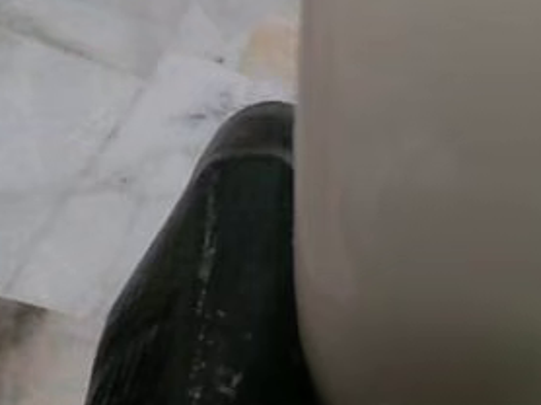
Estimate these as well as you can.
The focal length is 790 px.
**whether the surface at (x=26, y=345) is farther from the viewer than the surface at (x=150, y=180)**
Nope

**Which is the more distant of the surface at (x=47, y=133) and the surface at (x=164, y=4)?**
The surface at (x=164, y=4)

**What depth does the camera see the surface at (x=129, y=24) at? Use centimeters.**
106 cm

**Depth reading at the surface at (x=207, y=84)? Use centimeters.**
102 cm

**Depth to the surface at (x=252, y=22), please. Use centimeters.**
110 cm

